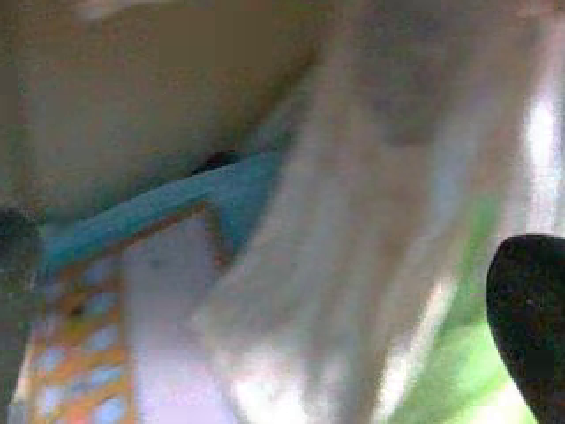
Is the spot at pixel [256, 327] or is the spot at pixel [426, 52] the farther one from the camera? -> spot at pixel [256, 327]
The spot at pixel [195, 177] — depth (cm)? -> 75.3
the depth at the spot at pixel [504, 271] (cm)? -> 10.5
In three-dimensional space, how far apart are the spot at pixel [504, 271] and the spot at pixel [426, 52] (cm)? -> 34.6
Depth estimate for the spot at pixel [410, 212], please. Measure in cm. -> 43.7
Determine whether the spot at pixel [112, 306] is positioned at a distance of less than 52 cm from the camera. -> no
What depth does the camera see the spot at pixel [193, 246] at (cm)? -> 71.7
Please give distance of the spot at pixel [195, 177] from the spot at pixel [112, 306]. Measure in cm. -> 15.6
